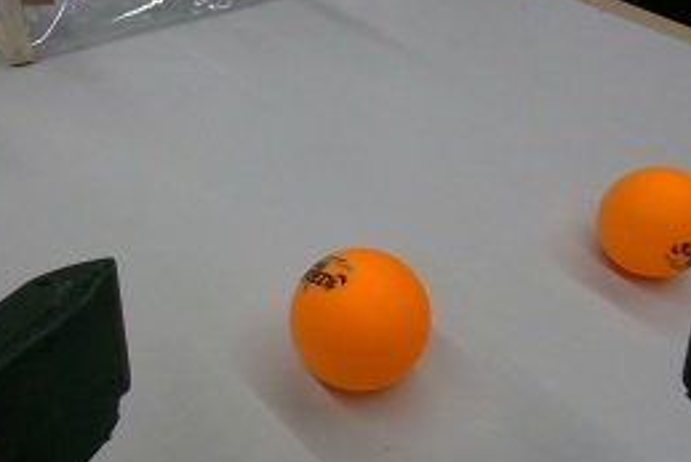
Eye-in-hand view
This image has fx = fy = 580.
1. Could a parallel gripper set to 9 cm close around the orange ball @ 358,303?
Yes.
